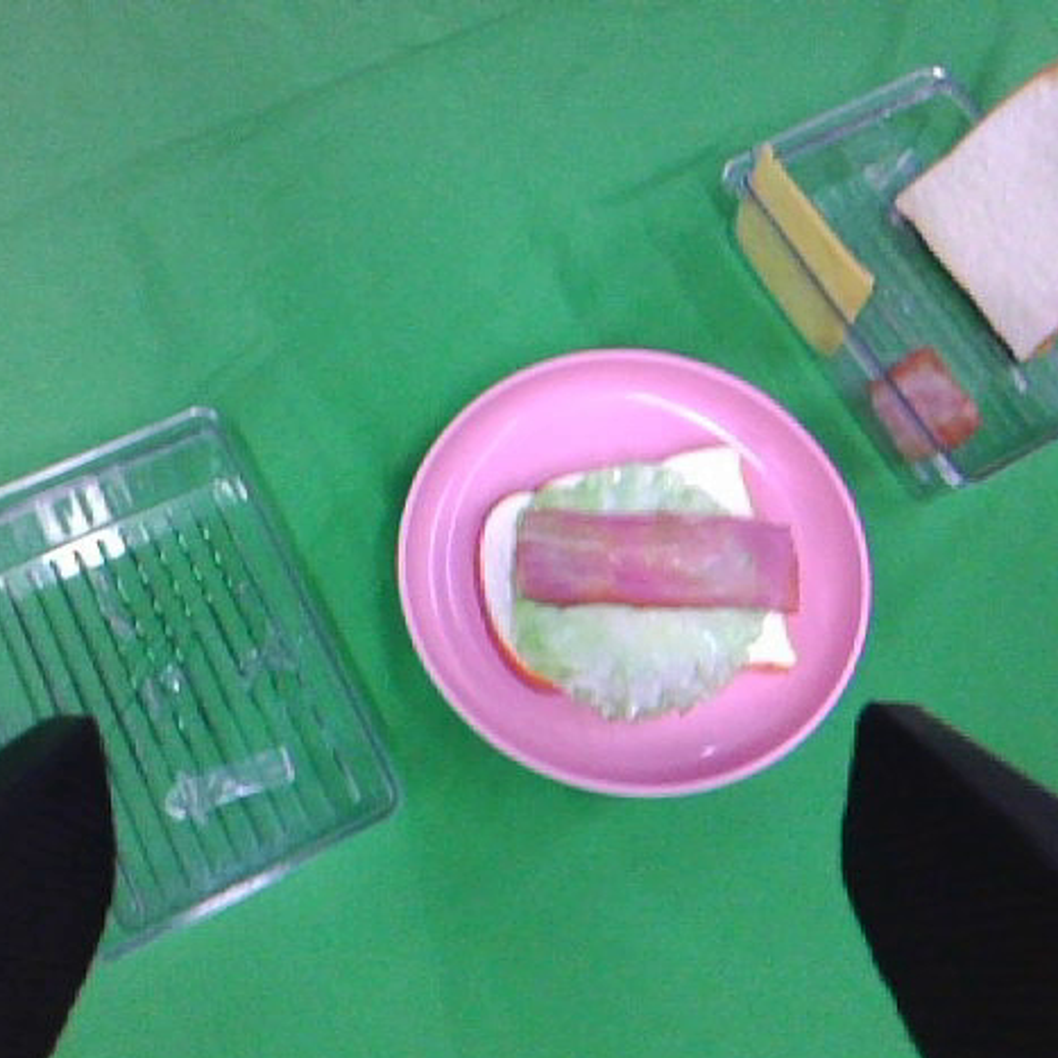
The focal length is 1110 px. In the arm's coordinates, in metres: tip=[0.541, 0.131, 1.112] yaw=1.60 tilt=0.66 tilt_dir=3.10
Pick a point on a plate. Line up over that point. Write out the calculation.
Plate: at (587, 408)
Going straight down, the gripper lands at: (406, 819)
Gap right in the image ≈ 0.083 m
Gap up in the image ≈ 0.190 m
Image right, in the arm's axes = (cos(yaw), sin(yaw)) = (cos(1.60), sin(1.60)) = (-0.029, 1.000)
Image up, in the arm's axes = (-sin(yaw), cos(yaw)) = (-1.000, -0.029)
Move = gap right × image right + gap up × image up = 0.083 × (-0.029, 1.000) + 0.190 × (-1.000, -0.029) = (-0.192, 0.077) m
Target = tip + move = (0.541, 0.131) + (-0.192, 0.077) = (0.349, 0.208) m
Distance to move = √((-0.192)² + 0.077²) = 0.207 m
Lined up before moving (within 0.02 m)? 0.207 ≥ 0.02, so no
